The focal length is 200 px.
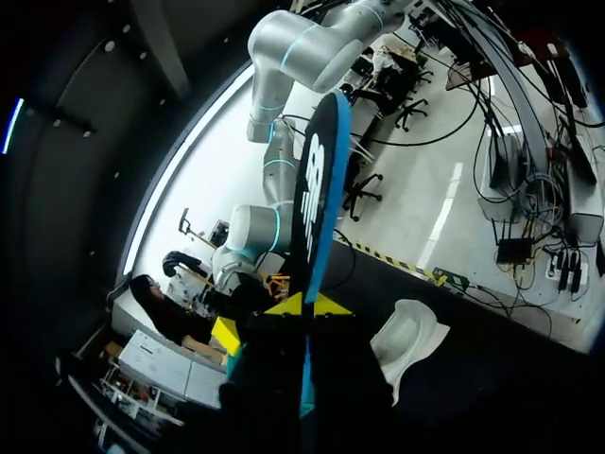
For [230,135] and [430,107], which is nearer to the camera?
[430,107]

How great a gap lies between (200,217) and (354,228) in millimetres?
2441

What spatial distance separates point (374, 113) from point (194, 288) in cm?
463.6

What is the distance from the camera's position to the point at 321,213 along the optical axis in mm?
83

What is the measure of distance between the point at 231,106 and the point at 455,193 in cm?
354.7

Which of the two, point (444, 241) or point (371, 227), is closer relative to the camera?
point (444, 241)

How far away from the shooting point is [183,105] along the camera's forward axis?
245.2 cm

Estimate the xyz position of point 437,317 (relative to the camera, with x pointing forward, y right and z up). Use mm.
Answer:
(286, 247, -179)

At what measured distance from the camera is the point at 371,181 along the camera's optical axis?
259.4cm

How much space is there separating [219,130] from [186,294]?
3047mm

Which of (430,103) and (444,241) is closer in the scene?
(444,241)

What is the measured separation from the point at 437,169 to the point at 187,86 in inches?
139.59

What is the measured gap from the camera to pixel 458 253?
0.973m

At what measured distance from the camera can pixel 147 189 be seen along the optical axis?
92.14 inches

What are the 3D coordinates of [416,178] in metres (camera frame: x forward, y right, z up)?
(1.758, 1.104, 0.446)

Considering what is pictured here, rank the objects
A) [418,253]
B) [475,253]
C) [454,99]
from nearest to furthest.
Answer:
[475,253]
[418,253]
[454,99]

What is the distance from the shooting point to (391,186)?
6.861ft

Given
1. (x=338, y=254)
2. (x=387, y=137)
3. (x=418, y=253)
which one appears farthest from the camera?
(x=387, y=137)

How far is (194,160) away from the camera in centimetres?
290.6

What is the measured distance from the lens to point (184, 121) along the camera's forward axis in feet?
8.267

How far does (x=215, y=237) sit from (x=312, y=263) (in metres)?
3.015

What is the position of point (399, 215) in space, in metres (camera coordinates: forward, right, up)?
(1.722, 0.865, 0.069)

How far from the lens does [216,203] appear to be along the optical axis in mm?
3044
